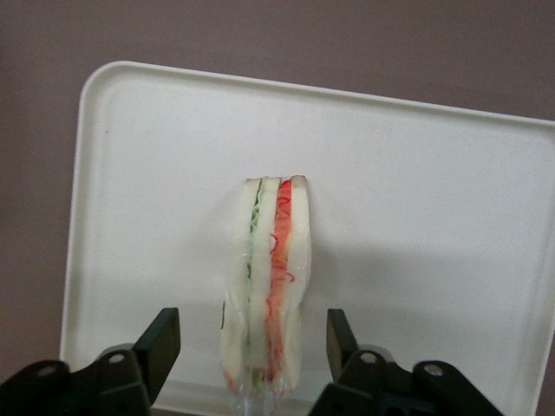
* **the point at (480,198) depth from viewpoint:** 25.9 cm.
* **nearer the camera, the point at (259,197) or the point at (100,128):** The point at (259,197).
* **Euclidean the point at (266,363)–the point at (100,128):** 21.2 cm.
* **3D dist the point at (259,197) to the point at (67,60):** 18.9 cm.
